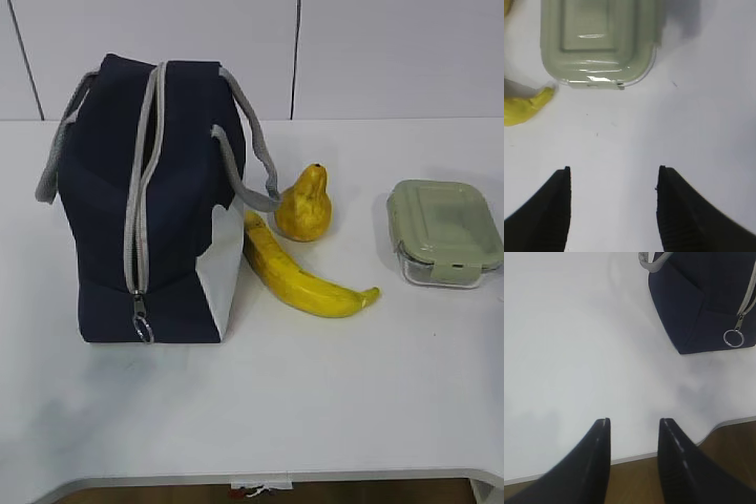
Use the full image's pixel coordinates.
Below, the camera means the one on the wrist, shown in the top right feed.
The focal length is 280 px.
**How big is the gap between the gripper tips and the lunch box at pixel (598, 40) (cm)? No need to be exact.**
I estimate 14 centimetres.

